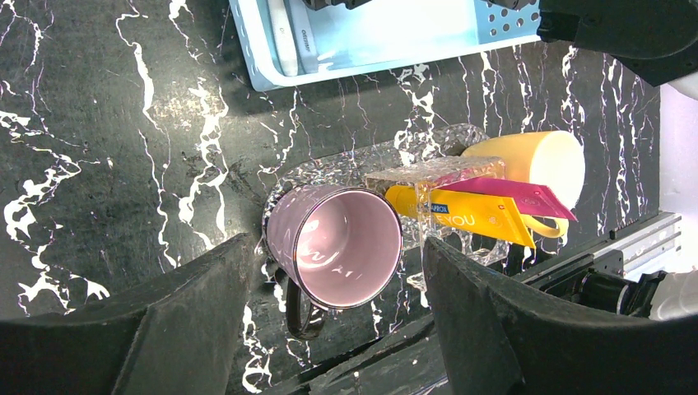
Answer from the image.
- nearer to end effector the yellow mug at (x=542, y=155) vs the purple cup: the purple cup
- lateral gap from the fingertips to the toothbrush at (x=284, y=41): 5 centimeters to the left
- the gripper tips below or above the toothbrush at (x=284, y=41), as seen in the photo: below
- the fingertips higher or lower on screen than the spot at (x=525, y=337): higher
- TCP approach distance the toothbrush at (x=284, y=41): 22 centimeters
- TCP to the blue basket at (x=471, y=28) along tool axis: 32 centimeters
